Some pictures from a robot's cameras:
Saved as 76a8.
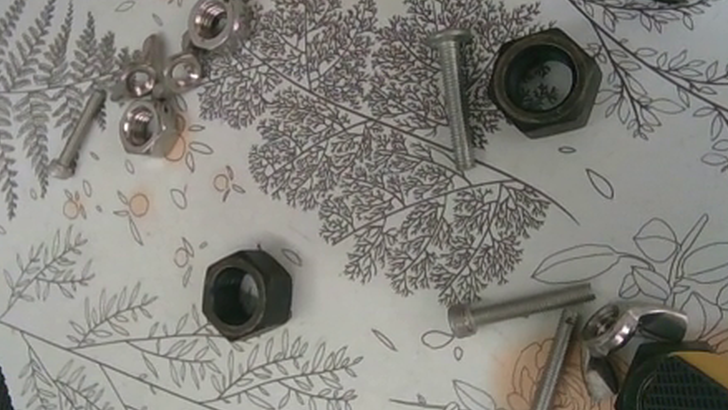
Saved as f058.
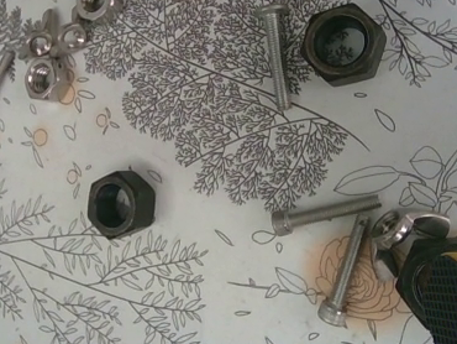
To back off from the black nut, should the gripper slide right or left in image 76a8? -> Left.
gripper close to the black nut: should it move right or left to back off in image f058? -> Right.
